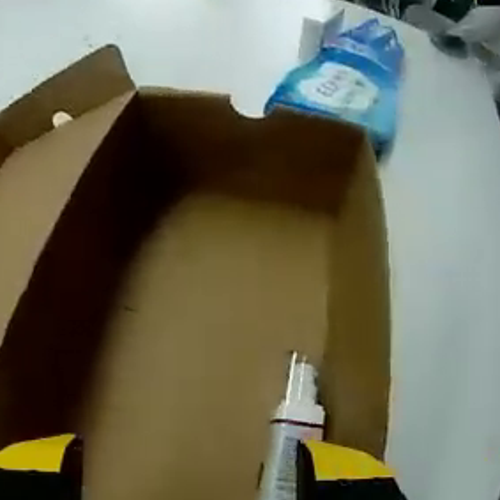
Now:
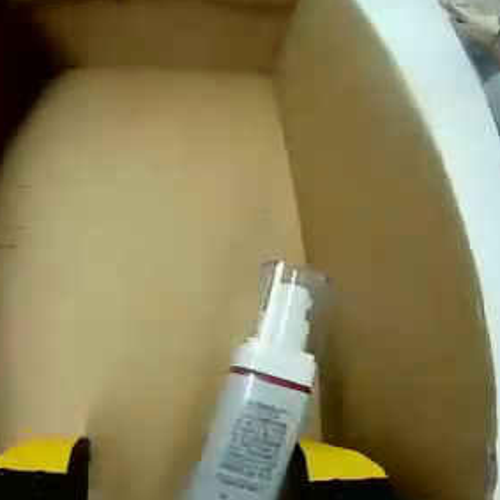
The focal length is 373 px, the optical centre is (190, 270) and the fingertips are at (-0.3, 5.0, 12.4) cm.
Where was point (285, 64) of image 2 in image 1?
[340, 212]
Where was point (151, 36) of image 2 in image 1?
[252, 172]
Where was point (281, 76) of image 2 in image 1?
[337, 220]
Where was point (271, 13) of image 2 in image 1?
[336, 171]
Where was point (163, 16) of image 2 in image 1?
[258, 163]
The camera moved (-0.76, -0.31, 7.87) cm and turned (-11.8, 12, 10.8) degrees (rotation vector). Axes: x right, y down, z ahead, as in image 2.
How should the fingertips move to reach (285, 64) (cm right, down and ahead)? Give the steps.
Same point in image 1: (340, 212)
Lens distortion: too large to triangulate
Depth by eye ≈ 16.3 cm
Right of the camera ≈ 4.8 cm
Down from the camera ≈ -10.4 cm
From the fingertips = (right, down, depth) - fingertips = (4.8, -10.4, 16.3) - (-0.3, 5.0, 12.4) = (5.1, -15.4, 3.9) cm
Would the fingertips close on that exact spot? no
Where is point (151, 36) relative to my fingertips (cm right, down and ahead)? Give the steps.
Same point in image 1: (252, 172)
Lens distortion: too large to triangulate
Depth by eye ≈ 16.3 cm
Right of the camera ≈ -2.0 cm
Down from the camera ≈ -12.0 cm
From the fingertips = (right, down, depth) - fingertips = (-2.0, -12.0, 16.3) - (-0.3, 5.0, 12.4) = (-1.7, -17.0, 3.9) cm
Would the fingertips close on that exact spot? no
